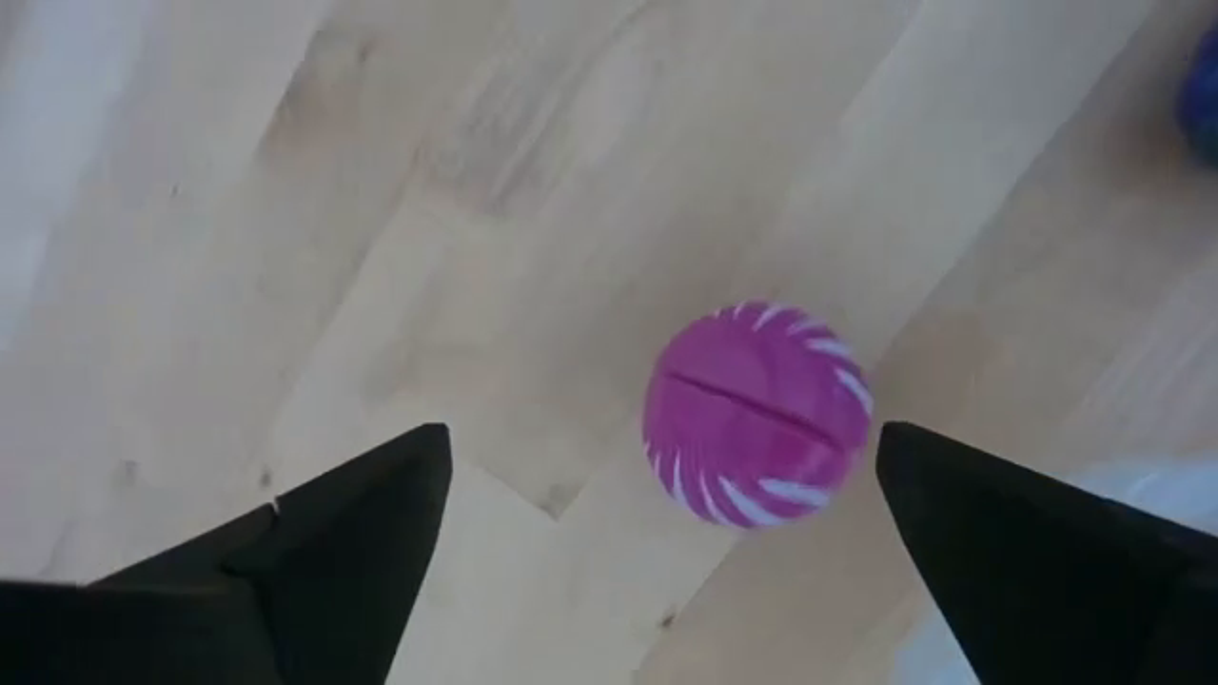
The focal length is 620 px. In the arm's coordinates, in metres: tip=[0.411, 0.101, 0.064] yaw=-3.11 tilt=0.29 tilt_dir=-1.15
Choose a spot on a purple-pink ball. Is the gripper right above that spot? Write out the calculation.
Purple-pink ball: at (756, 413)
Spot straight below the gripper: (674, 426)
Gap right in the image ≈ 0.018 m
Gap up in the image ≈ 0.003 m
Image right, in the arm's axes = (cos(yaw), sin(yaw)) = (cos(-3.11), sin(-3.11)) = (-1.000, -0.032)
Image up, in the arm's axes = (-sin(yaw), cos(yaw)) = (0.032, -1.000)
Move = gap right × image right + gap up × image up = 0.018 × (-1.000, -0.032) + 0.003 × (0.032, -1.000) = (-0.018, -0.004) m
Target = tip + move = (0.411, 0.101) + (-0.018, -0.004) = (0.393, 0.097) m
Length of the move = √((-0.018)² + (-0.004)²) = 0.018 m
Lined up (within 0.02 m)? 0.018 < 0.02, so yes
